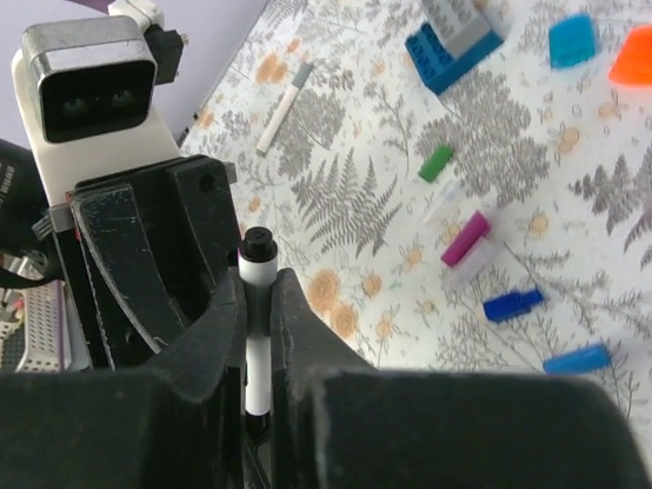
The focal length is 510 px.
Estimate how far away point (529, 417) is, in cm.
3.2
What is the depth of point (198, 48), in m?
0.883
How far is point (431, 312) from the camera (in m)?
0.358
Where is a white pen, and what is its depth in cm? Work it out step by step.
Pixel: (301, 76)
Endpoints: (258, 153), (308, 62)
Size in the image = √((308 - 258)² + (153 - 62)²) = 104 px
Real size ≈ 12.3 cm
Distance from the camera = focal length × real size / size in the image = 510 × 12.3 / 104 = 60.3 cm
